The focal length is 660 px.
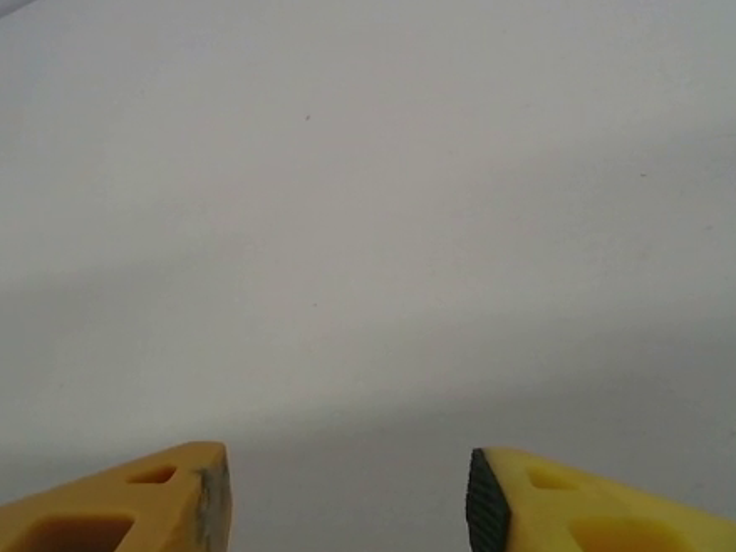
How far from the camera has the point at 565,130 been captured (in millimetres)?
222

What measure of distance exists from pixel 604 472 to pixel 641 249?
0.06 metres

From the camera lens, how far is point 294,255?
0.837ft

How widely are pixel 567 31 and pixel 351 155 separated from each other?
0.315 feet

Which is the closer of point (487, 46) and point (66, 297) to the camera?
point (487, 46)

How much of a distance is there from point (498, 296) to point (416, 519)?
69mm

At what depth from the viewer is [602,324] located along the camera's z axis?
18.3 centimetres

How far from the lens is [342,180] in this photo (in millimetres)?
263

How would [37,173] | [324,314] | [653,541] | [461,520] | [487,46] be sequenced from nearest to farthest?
1. [653,541]
2. [461,520]
3. [324,314]
4. [487,46]
5. [37,173]

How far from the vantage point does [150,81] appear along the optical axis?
1.284ft

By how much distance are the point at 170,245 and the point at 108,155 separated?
0.11m

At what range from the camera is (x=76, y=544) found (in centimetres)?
7.5

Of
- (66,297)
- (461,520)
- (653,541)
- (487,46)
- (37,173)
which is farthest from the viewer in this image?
(37,173)

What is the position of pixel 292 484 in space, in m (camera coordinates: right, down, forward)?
(-0.023, 0.064, 0.205)

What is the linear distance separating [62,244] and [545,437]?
0.28 meters

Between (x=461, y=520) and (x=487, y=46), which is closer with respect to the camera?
(x=461, y=520)

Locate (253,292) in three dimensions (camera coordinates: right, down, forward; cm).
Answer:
(-4.5, 0.6, 25.5)

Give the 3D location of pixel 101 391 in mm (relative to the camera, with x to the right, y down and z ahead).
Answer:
(-110, 48, 270)

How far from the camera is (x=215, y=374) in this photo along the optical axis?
0.24 metres

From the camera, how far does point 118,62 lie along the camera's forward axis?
0.43 m

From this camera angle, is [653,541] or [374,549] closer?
[653,541]

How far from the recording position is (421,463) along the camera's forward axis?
18.9 cm
